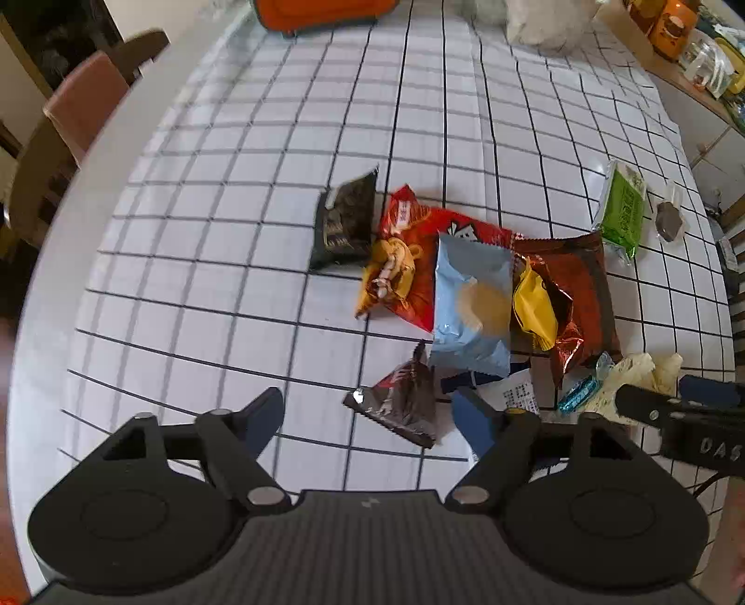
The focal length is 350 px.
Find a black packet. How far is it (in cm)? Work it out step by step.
Location: (344, 223)
Edge pixels: (314, 218), (373, 221)
Span in pixels = sqrt((373 - 314)^2 + (221 - 218)^2) = 59 px
Physical span ≈ 4.0 cm
Distance = focal length * physical span / span in pixels = 350 * 4.0 / 59 = 23.7 cm
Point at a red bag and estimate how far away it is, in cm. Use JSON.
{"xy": [419, 242], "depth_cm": 21.2}
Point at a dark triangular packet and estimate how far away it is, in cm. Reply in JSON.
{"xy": [405, 399], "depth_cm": 19.9}
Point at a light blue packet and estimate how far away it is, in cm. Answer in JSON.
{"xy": [470, 306], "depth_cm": 19.6}
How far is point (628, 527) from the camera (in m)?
0.04
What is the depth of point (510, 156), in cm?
28.2
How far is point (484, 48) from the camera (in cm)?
33.8
